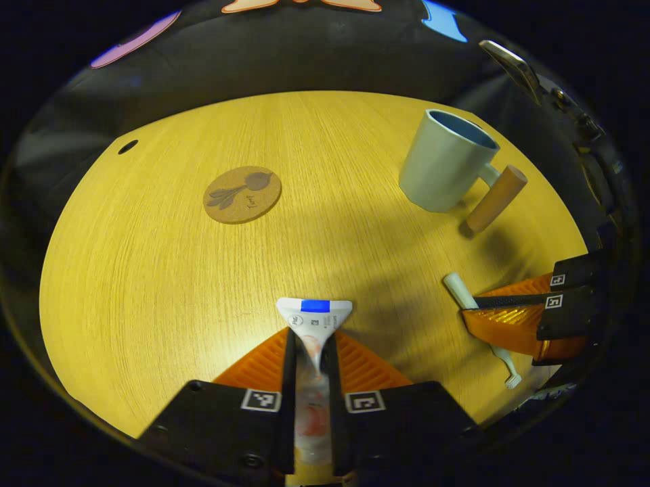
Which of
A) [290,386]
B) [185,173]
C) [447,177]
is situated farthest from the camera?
[185,173]

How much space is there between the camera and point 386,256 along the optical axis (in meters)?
0.191

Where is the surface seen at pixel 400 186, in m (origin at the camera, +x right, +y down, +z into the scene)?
(0.089, -0.076, 0.236)

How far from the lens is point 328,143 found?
0.926 ft

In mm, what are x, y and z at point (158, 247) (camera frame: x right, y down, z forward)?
(-172, 4, 176)

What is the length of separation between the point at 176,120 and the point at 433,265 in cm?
58.8

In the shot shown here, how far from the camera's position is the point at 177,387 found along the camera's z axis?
0.110 m

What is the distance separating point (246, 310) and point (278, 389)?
0.307 feet

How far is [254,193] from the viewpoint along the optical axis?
0.216 m

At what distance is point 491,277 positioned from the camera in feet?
0.612

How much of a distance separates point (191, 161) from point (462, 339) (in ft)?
1.336

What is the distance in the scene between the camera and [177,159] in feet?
0.830

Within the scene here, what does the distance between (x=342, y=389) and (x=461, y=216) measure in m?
0.245

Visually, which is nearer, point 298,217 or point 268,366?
point 268,366

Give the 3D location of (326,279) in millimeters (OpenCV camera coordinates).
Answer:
(1, 33, 175)

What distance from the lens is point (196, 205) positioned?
20.7cm

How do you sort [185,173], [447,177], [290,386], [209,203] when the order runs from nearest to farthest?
[290,386], [447,177], [209,203], [185,173]

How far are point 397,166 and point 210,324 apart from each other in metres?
0.293

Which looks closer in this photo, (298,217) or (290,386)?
(290,386)

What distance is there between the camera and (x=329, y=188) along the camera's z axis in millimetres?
230

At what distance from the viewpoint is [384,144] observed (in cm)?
29.4

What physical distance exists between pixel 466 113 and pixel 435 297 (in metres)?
0.745

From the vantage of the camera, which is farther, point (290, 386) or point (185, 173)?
point (185, 173)
